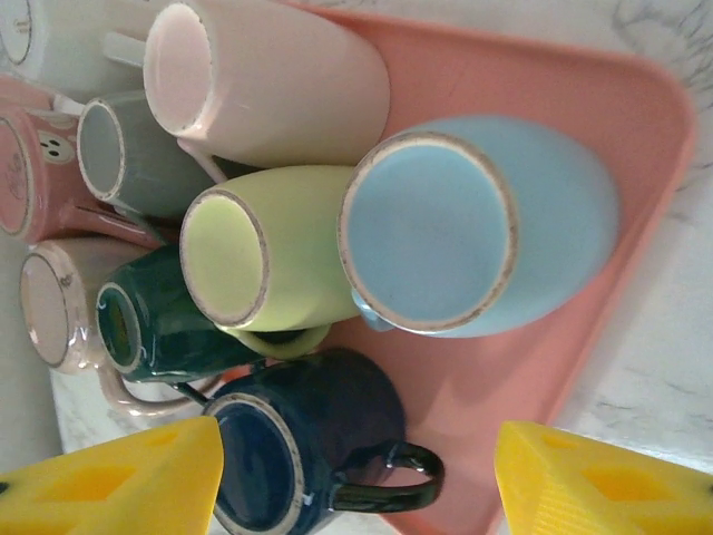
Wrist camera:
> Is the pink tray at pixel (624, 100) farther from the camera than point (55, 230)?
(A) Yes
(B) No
B
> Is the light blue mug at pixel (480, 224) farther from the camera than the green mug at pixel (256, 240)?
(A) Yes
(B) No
B
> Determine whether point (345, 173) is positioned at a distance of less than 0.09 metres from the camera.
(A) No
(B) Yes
A
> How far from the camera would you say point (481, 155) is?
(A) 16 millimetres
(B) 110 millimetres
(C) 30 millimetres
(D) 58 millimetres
B
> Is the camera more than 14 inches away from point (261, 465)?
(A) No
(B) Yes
A
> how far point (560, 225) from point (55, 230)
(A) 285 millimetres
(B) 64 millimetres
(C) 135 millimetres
A
